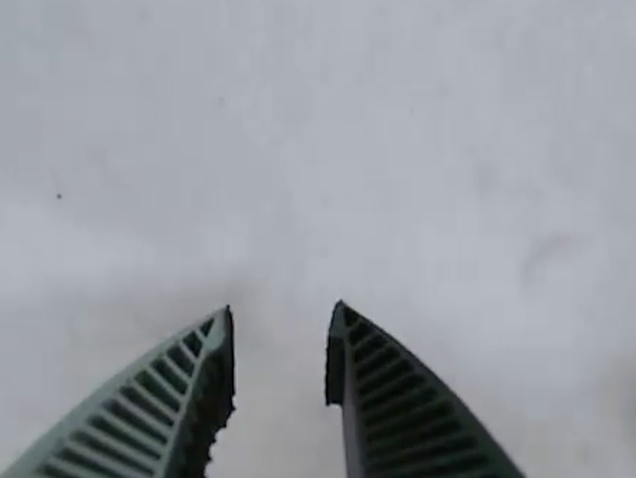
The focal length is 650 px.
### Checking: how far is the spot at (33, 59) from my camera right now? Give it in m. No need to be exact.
0.13 meters

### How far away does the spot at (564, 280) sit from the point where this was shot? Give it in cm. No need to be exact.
15 centimeters

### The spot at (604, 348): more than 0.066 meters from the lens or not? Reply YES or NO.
YES

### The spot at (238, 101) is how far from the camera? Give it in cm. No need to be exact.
13 centimeters

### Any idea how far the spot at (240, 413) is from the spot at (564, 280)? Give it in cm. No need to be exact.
8 centimeters

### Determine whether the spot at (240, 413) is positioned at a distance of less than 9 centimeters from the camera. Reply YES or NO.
NO

